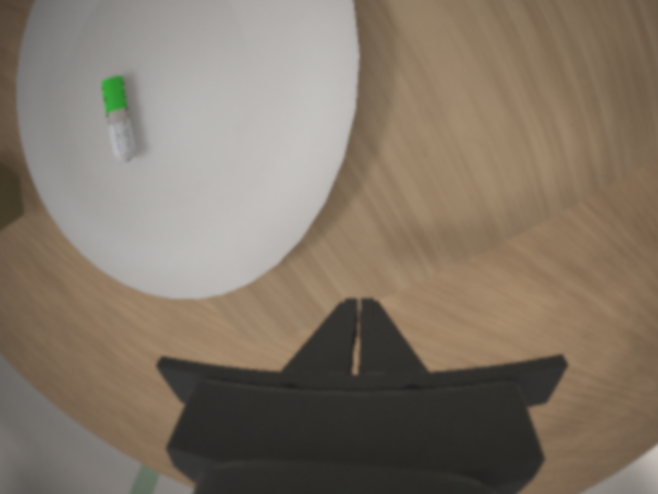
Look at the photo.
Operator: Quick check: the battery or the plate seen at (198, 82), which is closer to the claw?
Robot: the plate
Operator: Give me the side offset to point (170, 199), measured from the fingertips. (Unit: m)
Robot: left: 0.118 m
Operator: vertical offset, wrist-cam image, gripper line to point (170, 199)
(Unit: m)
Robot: up: 0.030 m
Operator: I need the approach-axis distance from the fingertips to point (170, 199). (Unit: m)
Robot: 0.051 m
